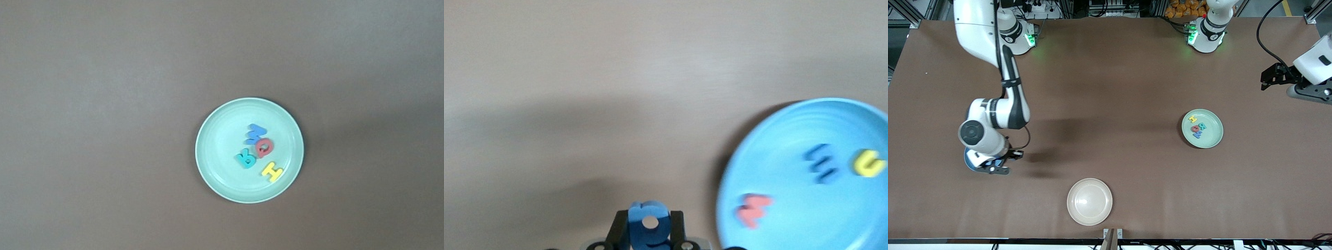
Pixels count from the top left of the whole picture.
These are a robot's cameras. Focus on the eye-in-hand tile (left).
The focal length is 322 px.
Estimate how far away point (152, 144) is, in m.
0.63
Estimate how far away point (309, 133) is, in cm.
60.8
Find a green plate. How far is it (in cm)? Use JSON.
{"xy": [220, 165], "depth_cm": 62.3}
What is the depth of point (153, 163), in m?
0.64
